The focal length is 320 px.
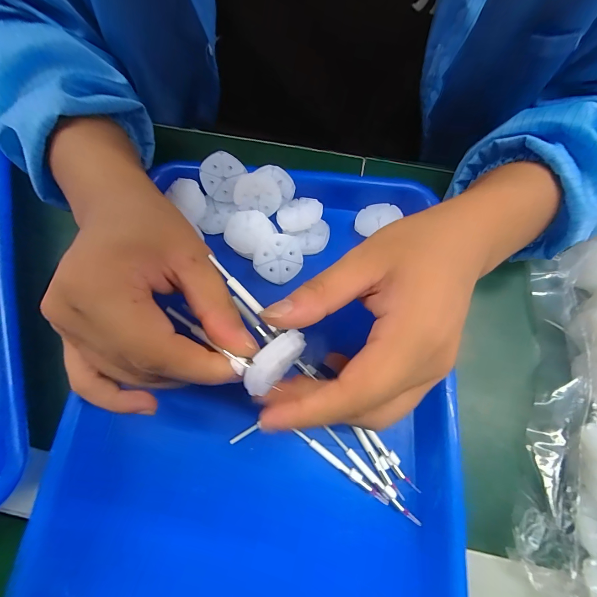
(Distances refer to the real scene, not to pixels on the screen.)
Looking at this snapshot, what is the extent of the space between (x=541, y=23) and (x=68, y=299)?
0.317 meters

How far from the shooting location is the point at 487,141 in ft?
0.755

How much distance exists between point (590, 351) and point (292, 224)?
0.771 feet

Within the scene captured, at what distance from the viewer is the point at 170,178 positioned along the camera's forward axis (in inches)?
10.40

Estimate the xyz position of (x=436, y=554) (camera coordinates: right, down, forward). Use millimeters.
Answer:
(81, 150, 184)

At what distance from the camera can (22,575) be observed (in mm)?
172

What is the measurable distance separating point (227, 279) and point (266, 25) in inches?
10.21

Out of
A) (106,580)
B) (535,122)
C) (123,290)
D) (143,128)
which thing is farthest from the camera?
(143,128)

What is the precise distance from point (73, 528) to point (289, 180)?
0.275m

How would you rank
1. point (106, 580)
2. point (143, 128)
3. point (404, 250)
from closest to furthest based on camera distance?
point (404, 250) < point (106, 580) < point (143, 128)

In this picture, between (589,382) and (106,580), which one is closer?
(106,580)

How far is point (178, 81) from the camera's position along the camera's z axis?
28.3cm

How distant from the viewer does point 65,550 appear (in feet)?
0.604

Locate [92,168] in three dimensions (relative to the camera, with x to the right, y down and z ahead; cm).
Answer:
(-13.3, -8.4, 20.4)

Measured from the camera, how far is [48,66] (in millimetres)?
225

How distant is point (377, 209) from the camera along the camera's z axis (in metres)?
0.269

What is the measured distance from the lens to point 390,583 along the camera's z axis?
0.615 feet

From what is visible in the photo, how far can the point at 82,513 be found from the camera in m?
0.193

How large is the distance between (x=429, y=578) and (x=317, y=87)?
0.396m

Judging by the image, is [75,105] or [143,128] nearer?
[75,105]

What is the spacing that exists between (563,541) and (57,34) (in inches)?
18.57

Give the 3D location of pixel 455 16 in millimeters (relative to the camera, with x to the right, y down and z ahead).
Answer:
(96, -172, 192)

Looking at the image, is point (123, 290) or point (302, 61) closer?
point (123, 290)
